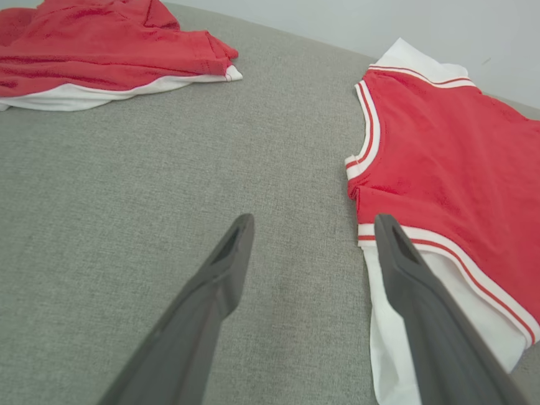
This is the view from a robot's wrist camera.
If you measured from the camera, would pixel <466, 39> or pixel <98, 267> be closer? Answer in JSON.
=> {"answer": "pixel <98, 267>"}
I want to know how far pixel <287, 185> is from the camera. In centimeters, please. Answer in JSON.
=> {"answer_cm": 23.4}
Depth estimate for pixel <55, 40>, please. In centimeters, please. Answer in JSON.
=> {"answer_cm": 28.5}
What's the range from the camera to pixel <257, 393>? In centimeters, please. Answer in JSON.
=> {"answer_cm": 17.9}
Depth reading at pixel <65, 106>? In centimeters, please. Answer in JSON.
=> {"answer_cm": 25.7}
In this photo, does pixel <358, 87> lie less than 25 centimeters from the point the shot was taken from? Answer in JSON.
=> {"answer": false}
